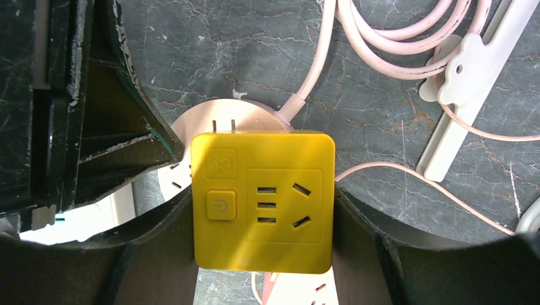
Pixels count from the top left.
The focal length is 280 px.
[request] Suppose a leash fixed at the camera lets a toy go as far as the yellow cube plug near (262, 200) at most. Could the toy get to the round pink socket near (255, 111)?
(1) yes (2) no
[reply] 2
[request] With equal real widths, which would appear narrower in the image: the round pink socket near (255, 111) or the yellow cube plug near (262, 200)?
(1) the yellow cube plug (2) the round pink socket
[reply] 2
